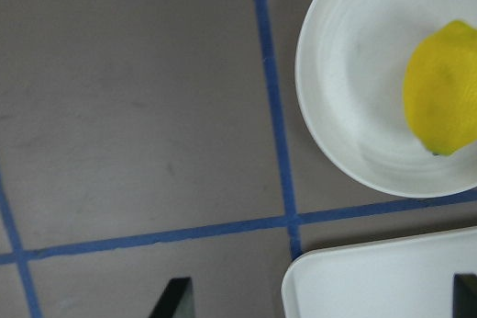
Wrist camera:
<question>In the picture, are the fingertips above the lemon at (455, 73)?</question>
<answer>No.</answer>
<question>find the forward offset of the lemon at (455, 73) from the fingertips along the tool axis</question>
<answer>Something like 128 millimetres.</answer>
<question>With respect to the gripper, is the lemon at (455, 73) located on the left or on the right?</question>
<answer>Right, that's it.</answer>
